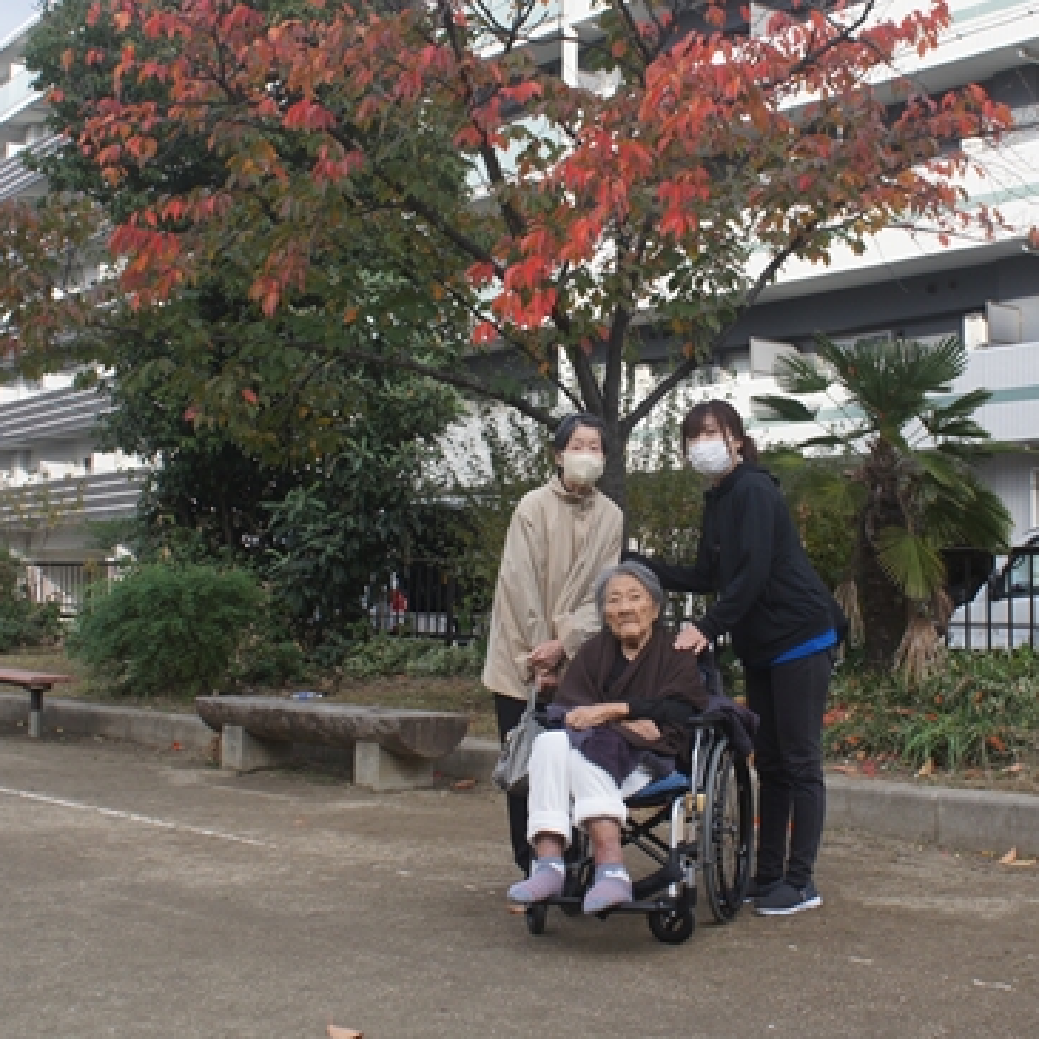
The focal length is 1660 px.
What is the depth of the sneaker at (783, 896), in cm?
513.7
